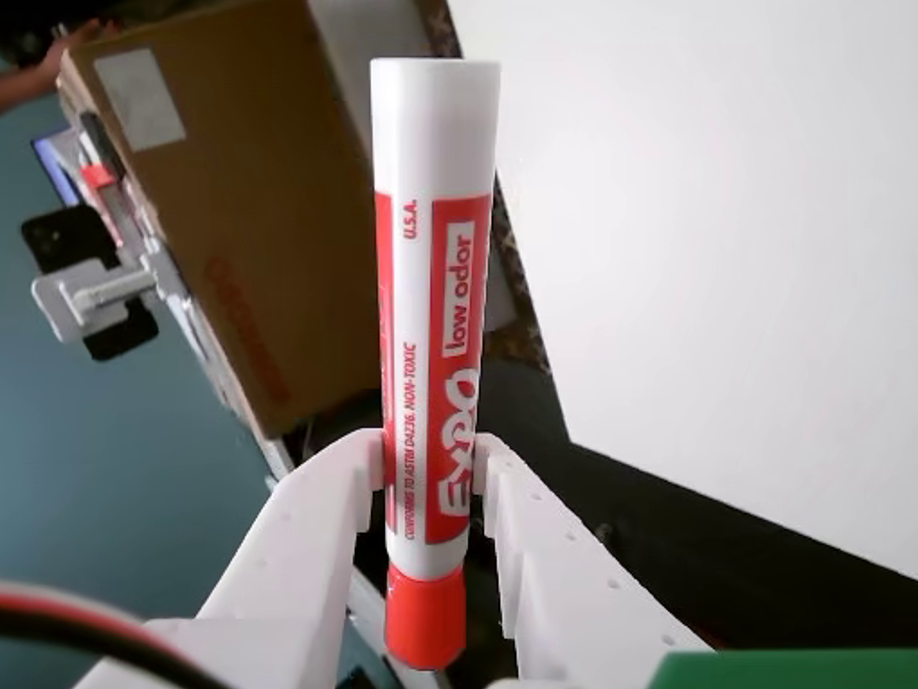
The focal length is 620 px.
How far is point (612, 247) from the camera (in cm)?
43.9
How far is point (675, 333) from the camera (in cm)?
42.9
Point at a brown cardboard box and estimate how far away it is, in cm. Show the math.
Pixel: (224, 116)
Edge pixels: (176, 18), (362, 390)
Apparent size = √((362 − 176)² + (390 − 18)²) = 416 px
True size ≈ 45.8 cm
Distance = focal length × true size / apparent size = 620 × 45.8 / 416 = 68.3 cm
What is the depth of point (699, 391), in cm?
43.9
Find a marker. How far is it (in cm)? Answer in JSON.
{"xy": [434, 107], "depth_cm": 10.6}
